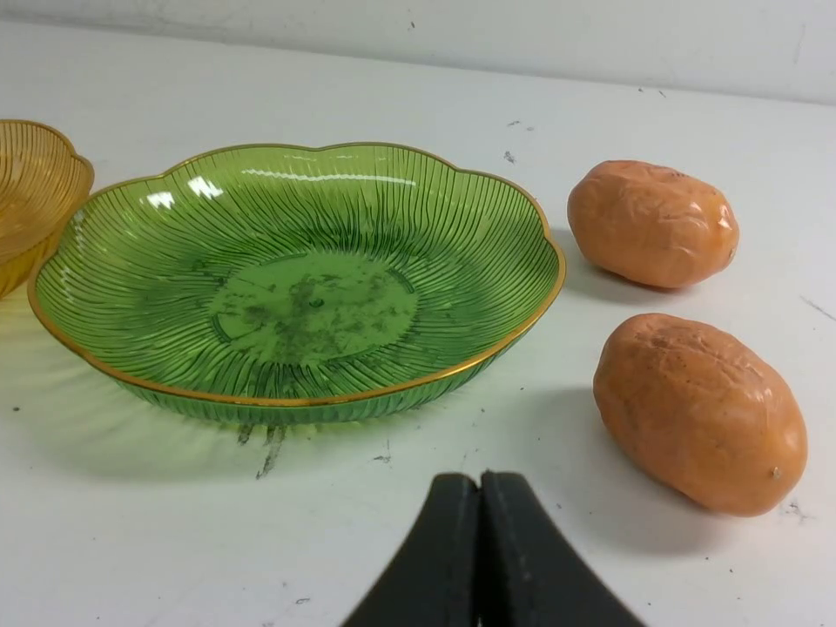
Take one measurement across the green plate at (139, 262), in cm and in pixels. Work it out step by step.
Real size ≈ 23.6 cm
Opposite edges: (29, 289), (562, 280)
Size in the image = √((562 - 29)² + (289 - 280)²) = 533 px
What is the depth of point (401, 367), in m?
0.37
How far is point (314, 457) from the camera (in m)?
0.32
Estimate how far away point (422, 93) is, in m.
0.69
